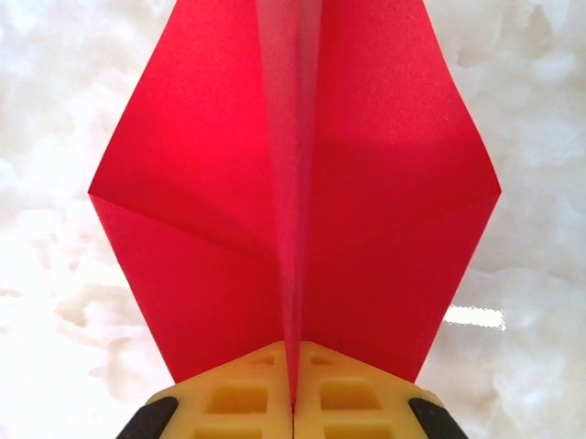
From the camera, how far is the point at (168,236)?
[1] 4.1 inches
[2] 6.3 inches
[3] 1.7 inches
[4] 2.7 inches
[1]
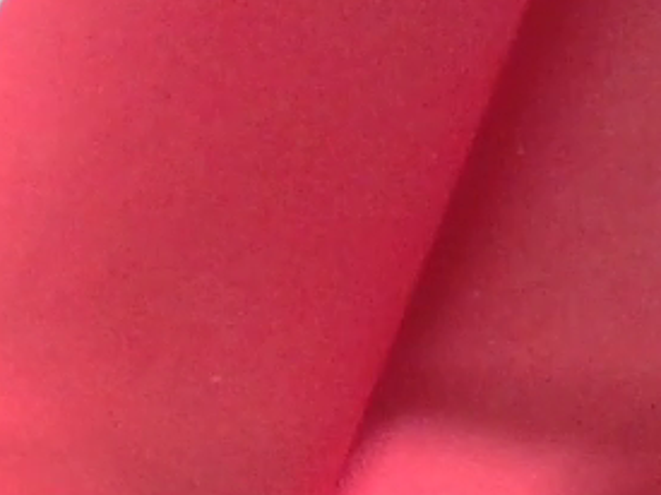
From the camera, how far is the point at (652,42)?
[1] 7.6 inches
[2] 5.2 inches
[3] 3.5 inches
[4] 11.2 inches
[3]
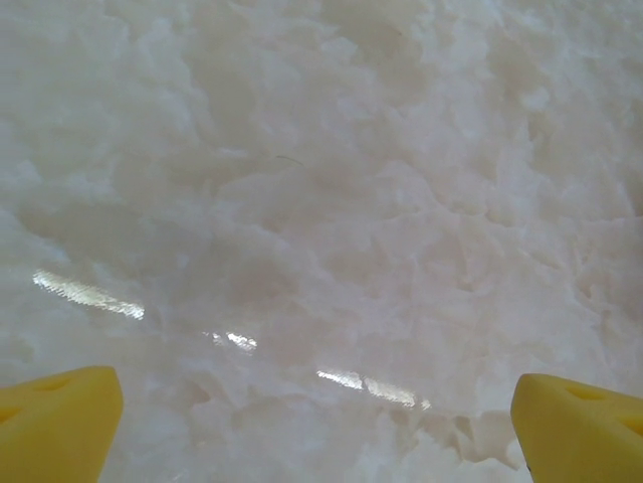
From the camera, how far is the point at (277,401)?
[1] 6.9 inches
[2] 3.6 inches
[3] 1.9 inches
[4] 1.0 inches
[1]
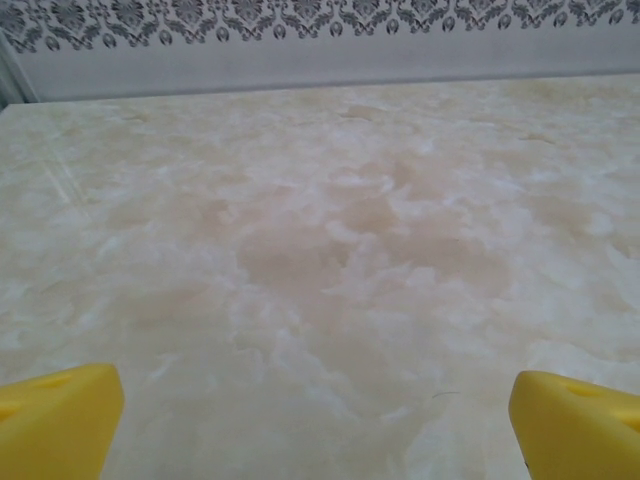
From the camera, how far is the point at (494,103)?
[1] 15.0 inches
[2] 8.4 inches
[1]
